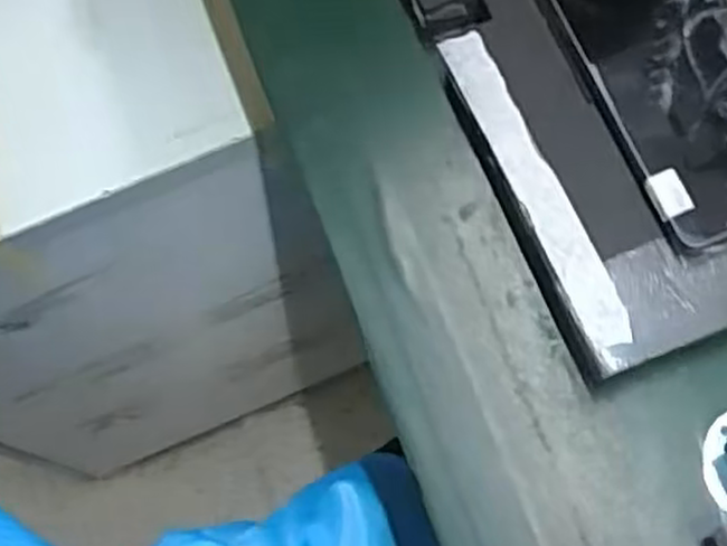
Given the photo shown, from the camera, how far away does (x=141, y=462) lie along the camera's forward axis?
108.8 centimetres

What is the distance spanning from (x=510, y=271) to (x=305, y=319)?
1.659ft

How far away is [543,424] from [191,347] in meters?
0.525

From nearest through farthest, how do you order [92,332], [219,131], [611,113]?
1. [611,113]
2. [219,131]
3. [92,332]

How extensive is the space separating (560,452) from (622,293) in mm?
77

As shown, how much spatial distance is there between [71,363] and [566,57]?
534 millimetres

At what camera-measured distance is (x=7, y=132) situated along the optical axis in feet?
2.004

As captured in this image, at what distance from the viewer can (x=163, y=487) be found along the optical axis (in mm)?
1050

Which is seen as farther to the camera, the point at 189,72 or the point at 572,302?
the point at 189,72

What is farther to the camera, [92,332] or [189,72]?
[92,332]

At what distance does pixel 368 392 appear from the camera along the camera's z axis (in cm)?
110.8

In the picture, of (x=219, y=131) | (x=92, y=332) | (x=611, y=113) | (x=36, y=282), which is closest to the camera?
(x=611, y=113)

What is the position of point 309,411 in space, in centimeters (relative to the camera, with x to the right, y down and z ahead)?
(-6.8, 18.0, 111.8)

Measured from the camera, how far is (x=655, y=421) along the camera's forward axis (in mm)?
382

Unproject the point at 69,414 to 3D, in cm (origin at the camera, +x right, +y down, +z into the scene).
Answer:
(-28.1, 13.9, 86.1)

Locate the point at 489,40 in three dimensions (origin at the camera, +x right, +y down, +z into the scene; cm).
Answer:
(6.2, -11.2, 43.1)

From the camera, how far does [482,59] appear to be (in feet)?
1.396

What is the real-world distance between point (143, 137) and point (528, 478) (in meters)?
0.356

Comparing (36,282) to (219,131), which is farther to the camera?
(36,282)

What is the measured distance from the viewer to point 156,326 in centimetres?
78.8

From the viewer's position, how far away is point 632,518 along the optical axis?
363 millimetres

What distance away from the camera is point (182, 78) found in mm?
605

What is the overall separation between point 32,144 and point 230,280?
0.211m
